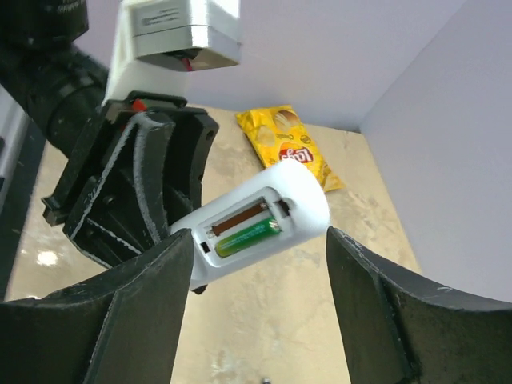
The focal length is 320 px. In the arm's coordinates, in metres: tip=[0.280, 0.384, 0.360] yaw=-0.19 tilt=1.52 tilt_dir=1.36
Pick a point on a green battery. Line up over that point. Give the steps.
Green battery: pixel (267, 228)
Where the gripper would land: (237, 264)
Offset right in the image: about 0.006 m
Offset up in the image: about 0.009 m
Image right, in the arm's axes = (cos(yaw), sin(yaw)) = (cos(-0.19), sin(-0.19)) = (0.982, -0.189)
Image up, in the arm's axes = (-sin(yaw), cos(yaw)) = (0.189, 0.982)
Move = offset right * image right + offset up * image up = 0.006 * (0.982, -0.189) + 0.009 * (0.189, 0.982) = (0.008, 0.008) m
Goal = tip + move = (0.280, 0.384) + (0.008, 0.008) = (0.288, 0.392) m
Length of the move = sqrt(0.008^2 + 0.008^2) = 0.011 m
Lined up before moving (within 0.02 m)? 0.011 < 0.02, so yes
